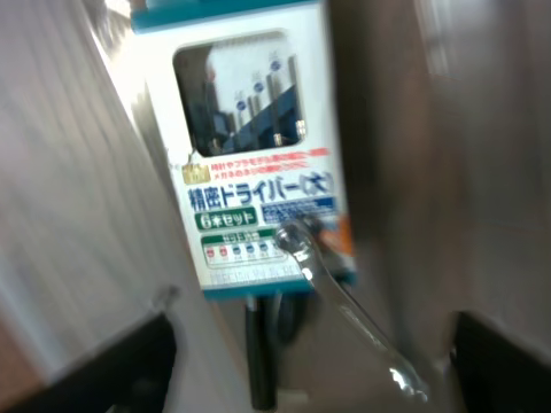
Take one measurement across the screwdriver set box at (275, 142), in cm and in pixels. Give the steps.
Physical span ≈ 7.1 cm
Edge pixels: (168, 155), (337, 135)
Apparent span = √((337 − 168)² + (155 − 135)²) = 170 px
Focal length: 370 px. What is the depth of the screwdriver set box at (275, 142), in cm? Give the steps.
Distance from the camera = focal length × physical span ÷ apparent span = 370 × 7.1 ÷ 170 = 15.5 cm
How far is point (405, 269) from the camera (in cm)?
22.2
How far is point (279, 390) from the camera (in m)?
0.257
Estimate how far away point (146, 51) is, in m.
0.142
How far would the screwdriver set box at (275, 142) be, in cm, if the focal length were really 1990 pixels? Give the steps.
Distance from the camera = focal length × physical span ÷ apparent span = 1990 × 7.1 ÷ 170 = 83.1 cm
